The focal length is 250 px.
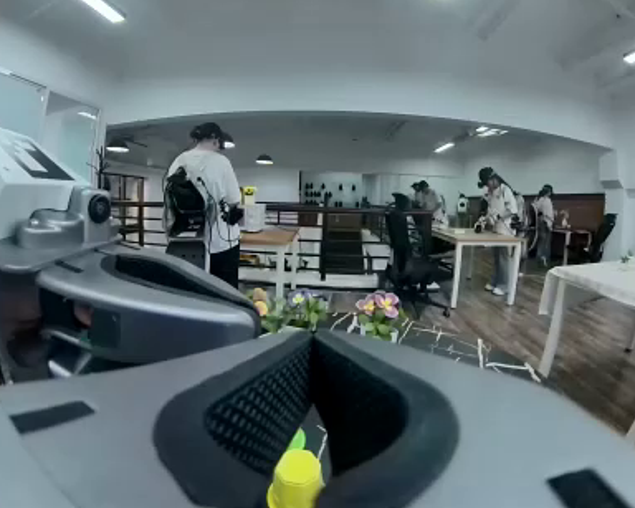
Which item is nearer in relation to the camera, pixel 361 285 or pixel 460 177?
pixel 361 285

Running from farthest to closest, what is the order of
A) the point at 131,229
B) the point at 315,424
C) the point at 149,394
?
the point at 131,229, the point at 315,424, the point at 149,394

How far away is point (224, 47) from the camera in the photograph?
2.204 m

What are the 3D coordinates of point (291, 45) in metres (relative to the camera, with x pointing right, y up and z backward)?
(-0.298, 2.314, -2.195)

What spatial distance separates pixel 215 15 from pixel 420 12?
234.0 cm

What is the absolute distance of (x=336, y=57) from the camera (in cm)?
223.0

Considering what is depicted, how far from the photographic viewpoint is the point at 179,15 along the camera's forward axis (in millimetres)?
1803

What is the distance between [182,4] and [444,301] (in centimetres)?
426.9

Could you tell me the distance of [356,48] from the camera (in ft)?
7.206

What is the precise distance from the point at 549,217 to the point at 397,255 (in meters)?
3.441

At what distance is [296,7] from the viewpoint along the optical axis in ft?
6.066

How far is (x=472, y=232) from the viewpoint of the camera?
8.524 feet

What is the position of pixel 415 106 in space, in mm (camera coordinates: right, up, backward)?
(1134, 1632, -2399)

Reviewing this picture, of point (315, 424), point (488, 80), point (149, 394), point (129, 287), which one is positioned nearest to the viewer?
point (149, 394)

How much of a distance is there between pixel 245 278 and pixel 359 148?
2.889m

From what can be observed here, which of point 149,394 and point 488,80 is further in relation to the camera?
point 488,80

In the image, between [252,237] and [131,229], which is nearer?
[252,237]

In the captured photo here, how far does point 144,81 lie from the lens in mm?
2329

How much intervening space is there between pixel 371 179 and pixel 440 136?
1613mm

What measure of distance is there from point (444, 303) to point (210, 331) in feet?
9.085

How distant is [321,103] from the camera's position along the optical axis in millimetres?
2387

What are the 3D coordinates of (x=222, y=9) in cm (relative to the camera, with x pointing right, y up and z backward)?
(-105.6, 257.3, -180.3)

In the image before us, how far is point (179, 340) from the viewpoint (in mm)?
95
